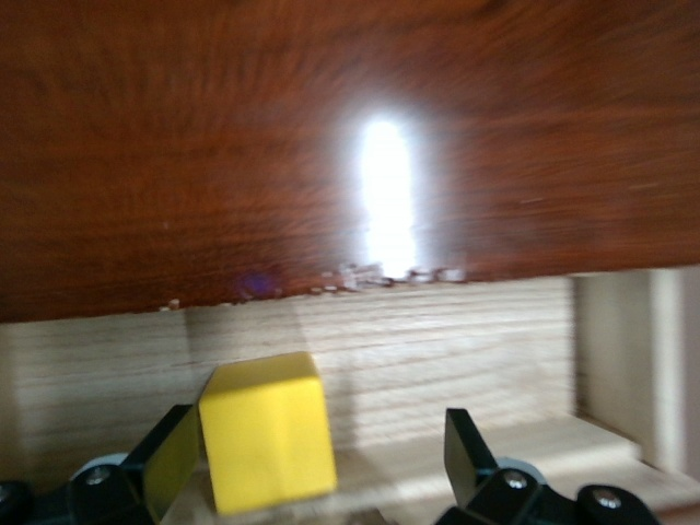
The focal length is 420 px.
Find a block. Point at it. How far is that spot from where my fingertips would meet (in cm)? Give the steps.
Where the fingertips would meet: pixel (324, 418), depth ≈ 16.4 cm
Block: pixel (268, 433), depth ≈ 17.2 cm
Forward = object depth - fingertip depth = 17.2 - 16.4 = 0.8 cm
Right of the fingertips ≈ -2.4 cm
Down from the fingertips ≈ 1.0 cm
Straight-line distance = sqrt(forward^2 + right^2 + down^2) = sqrt(0.8^2 + (-2.4)^2 + 1.0^2) = 2.7 cm
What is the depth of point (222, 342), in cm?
21.9
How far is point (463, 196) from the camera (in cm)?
15.0
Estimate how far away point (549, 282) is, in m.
0.258
